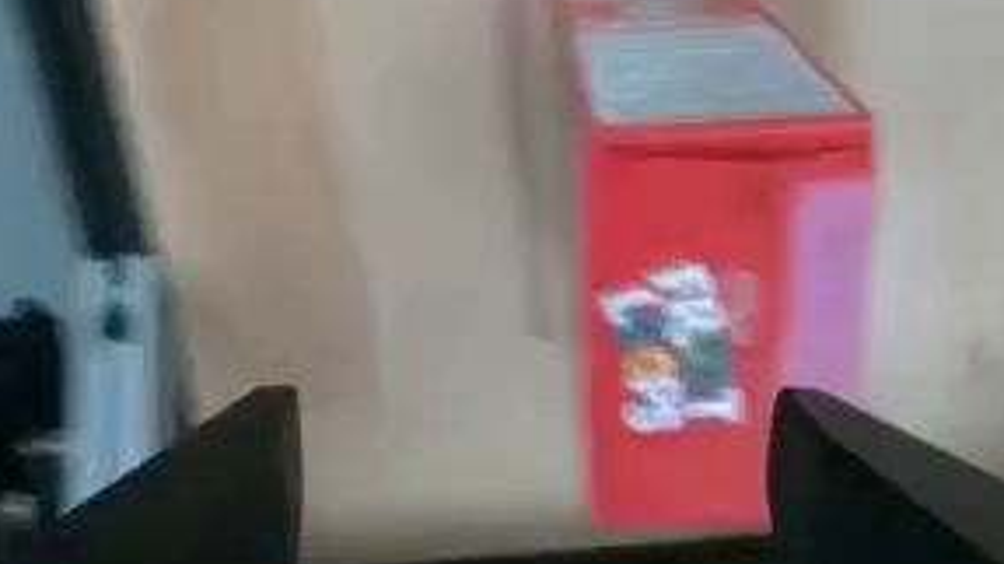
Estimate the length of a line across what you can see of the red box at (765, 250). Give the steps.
Real size ~ 4.3 cm
Endpoints: (579, 261), (869, 245)
Size in pixels = sqrt((869 - 579)**2 + (261 - 245)**2) = 290 px
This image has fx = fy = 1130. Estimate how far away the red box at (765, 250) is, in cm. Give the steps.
Distance = focal length * real size / size in pixels = 1130 * 4.3 / 290 = 16.8 cm
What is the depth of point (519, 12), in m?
0.279
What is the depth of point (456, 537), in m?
0.350
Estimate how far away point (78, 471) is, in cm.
29.2
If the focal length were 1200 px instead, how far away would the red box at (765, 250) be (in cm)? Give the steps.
Distance = focal length * real size / size in pixels = 1200 * 4.3 / 290 = 17.8 cm
